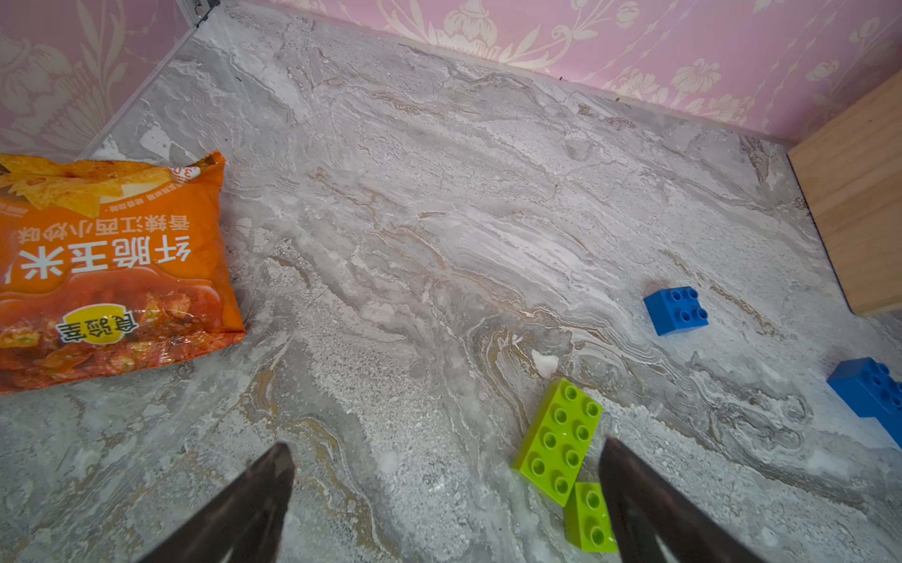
### After a quarter turn to the right, which edge would the blue brick at pixel 678,313 be closer to, the top or bottom?
[A] bottom
[B] top
A

### Is more or less of the blue brick at pixel 678,313 found on the photo's left half than on its right half?
[A] less
[B] more
A

